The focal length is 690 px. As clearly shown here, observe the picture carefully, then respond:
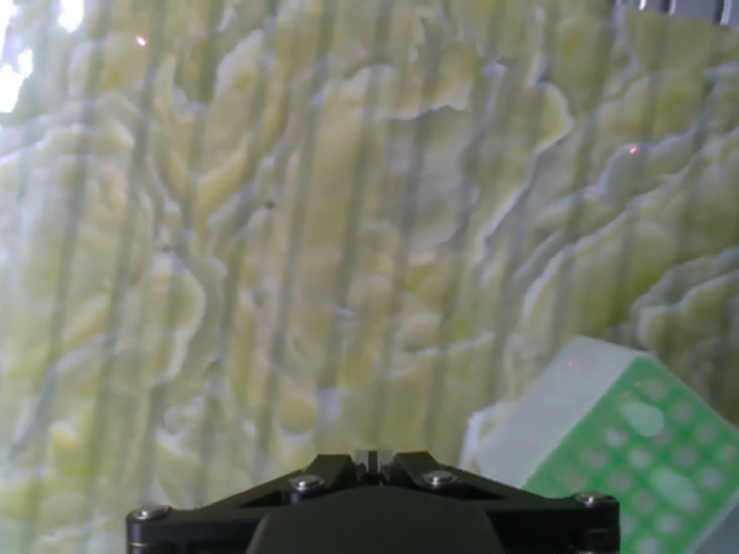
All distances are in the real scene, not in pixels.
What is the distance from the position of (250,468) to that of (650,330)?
1.018 ft

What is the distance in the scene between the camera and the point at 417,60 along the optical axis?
50.2 cm

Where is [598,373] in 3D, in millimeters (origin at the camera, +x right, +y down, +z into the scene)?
(138, 58, 417)

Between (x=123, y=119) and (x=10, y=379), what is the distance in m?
0.206

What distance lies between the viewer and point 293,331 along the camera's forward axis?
51.1cm

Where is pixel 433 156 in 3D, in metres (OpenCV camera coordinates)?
(0.047, -0.088, 0.505)

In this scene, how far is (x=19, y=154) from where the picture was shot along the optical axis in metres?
0.509

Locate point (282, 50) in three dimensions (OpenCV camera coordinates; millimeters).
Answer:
(-63, -164, 503)

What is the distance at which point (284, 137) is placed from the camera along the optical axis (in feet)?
1.660

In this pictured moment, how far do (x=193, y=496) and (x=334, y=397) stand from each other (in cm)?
12.6

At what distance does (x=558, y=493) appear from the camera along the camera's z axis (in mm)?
373

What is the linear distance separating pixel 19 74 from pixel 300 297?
0.257m

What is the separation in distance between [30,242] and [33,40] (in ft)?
0.474

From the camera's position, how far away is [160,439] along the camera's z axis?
1.692 feet

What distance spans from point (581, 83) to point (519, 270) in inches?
5.59

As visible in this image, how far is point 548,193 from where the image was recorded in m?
0.504

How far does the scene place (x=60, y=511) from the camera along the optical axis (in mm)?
519

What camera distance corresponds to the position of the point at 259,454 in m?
0.515
